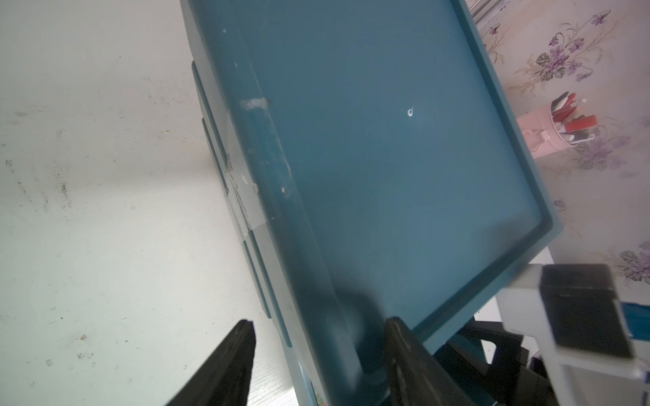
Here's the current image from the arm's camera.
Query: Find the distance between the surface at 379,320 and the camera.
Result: 0.099 m
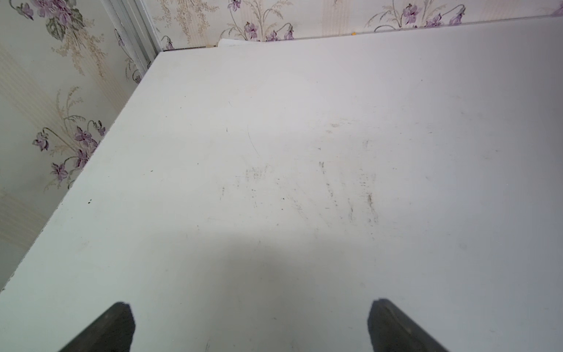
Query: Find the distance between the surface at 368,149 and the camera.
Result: 0.238 m
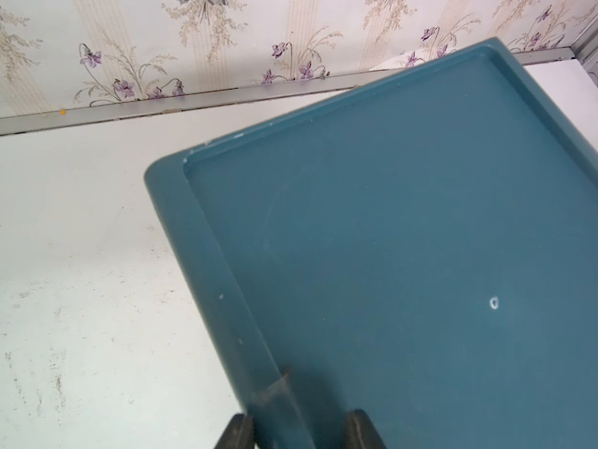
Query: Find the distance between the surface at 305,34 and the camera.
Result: 0.415 m
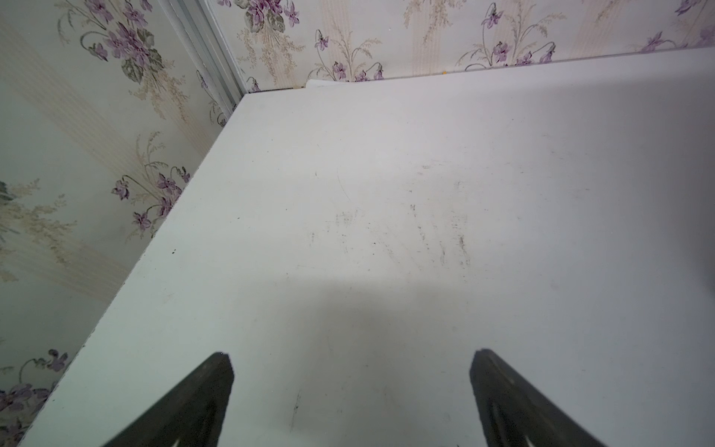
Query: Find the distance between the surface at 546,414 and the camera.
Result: 0.063 m
